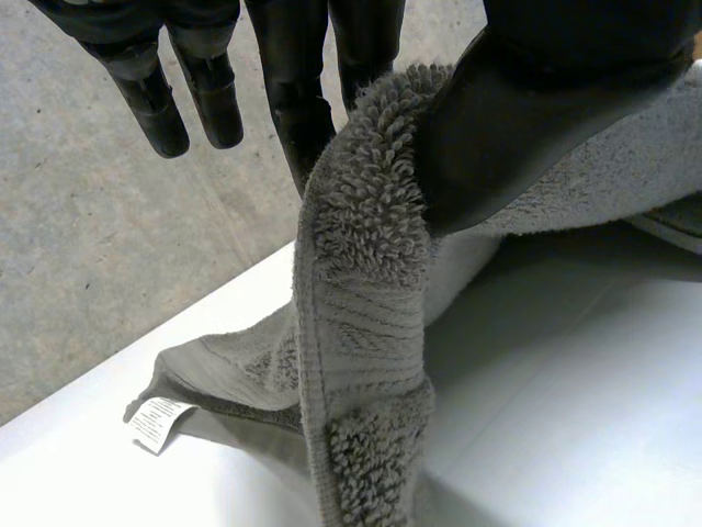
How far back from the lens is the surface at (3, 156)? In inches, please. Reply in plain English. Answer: Measured from the camera, the surface at (3, 156) is 20.7 inches away.
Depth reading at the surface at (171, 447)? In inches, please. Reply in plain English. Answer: From the lens, the surface at (171, 447) is about 12.8 inches away.
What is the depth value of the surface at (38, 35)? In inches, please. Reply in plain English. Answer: The z-distance from the camera to the surface at (38, 35) is 21.0 inches.
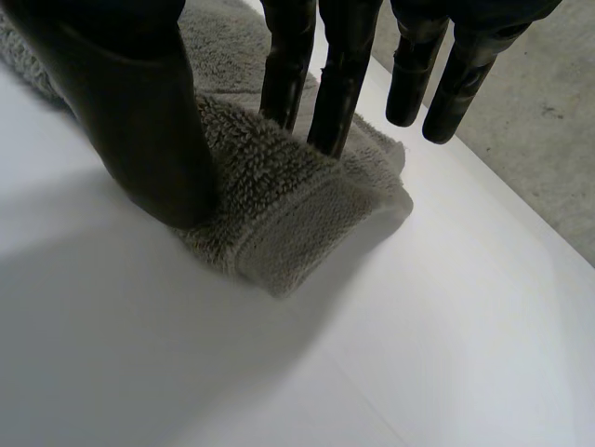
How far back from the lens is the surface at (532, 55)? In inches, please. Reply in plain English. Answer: Measured from the camera, the surface at (532, 55) is 19.8 inches away.
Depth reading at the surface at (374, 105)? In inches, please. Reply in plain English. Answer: From the lens, the surface at (374, 105) is about 18.1 inches away.
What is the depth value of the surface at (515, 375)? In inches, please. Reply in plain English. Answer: The z-distance from the camera to the surface at (515, 375) is 11.1 inches.
